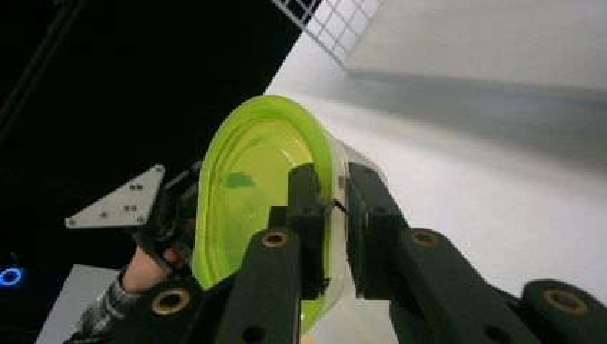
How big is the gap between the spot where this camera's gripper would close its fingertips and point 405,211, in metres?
0.160

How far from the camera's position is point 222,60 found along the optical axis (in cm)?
109.9

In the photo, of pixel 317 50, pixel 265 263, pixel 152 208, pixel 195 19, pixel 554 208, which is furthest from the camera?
pixel 195 19

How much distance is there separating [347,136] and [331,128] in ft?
0.108

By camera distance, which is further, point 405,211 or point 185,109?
point 185,109

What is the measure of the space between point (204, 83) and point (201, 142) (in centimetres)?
21.6

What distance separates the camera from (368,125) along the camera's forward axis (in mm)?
326

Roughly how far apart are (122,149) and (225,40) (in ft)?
1.699

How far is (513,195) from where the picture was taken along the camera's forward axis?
0.200m

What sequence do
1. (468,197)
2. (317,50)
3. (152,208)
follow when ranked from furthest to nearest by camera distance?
(317,50)
(152,208)
(468,197)

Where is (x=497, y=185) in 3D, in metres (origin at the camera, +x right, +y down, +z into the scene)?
(0.132, 0.009, 0.210)

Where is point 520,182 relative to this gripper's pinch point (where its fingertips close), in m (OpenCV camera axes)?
(0.132, 0.001, 0.087)

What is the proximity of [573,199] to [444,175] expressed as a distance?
7.9 centimetres

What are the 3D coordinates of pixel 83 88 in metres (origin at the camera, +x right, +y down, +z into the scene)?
(-0.676, -0.257, 0.953)

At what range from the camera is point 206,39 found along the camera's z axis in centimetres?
105.3

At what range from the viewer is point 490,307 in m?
0.052

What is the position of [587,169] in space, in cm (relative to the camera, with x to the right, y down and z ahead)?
(16.4, -0.1, 17.8)

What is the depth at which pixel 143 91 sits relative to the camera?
1028mm

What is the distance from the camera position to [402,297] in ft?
0.236

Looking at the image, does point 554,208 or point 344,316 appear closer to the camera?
point 554,208

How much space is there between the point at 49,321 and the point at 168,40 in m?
1.125

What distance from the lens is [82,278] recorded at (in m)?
1.195

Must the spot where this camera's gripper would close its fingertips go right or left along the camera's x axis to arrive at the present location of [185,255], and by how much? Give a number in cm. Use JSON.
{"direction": "left", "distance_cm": 12.4}

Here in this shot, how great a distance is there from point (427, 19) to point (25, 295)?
152.4cm

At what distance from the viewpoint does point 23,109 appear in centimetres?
91.0

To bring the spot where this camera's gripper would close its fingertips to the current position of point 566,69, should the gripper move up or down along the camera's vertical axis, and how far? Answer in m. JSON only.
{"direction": "up", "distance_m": 0.071}

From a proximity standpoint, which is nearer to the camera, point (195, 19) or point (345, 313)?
point (345, 313)
